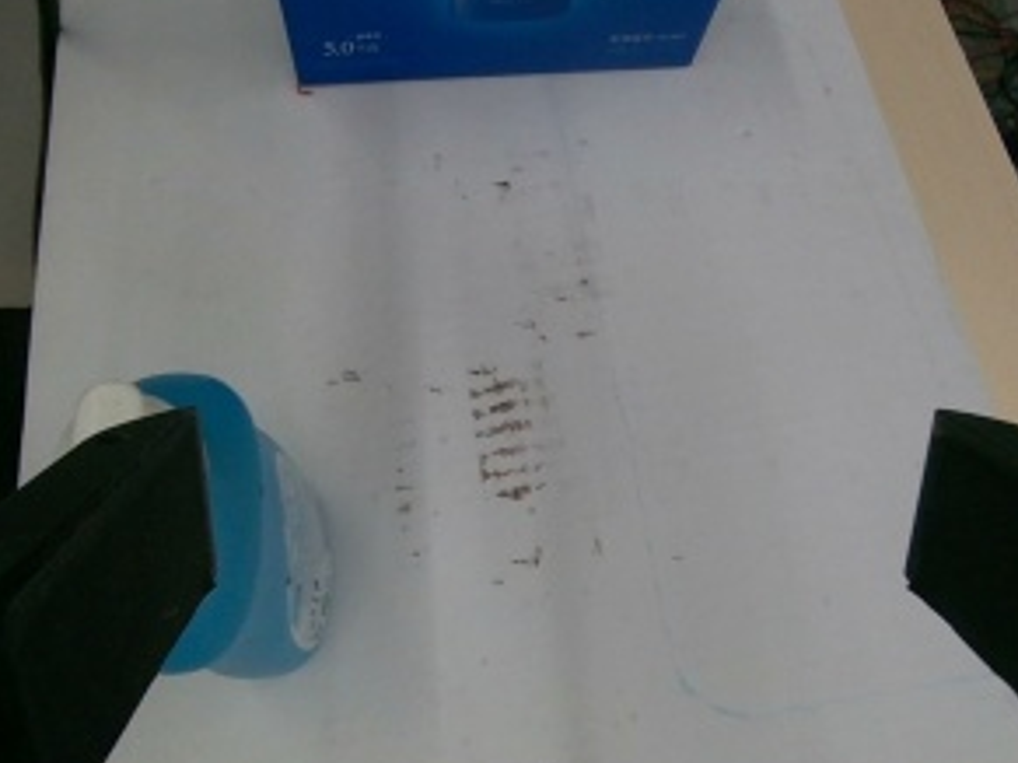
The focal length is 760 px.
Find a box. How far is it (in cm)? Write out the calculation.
Position in the image: (502, 29)
Edge pixels: (288, 31), (704, 31)
Size in the image = 704 - 288 = 416 px
Real size ≈ 24.1 cm
Depth = focal length · real size / size in the image = 760 · 24.1 / 416 = 44.0 cm
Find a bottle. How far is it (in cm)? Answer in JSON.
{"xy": [260, 540], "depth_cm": 21.3}
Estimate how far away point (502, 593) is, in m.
0.360
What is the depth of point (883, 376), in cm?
41.2
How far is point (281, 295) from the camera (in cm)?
40.8
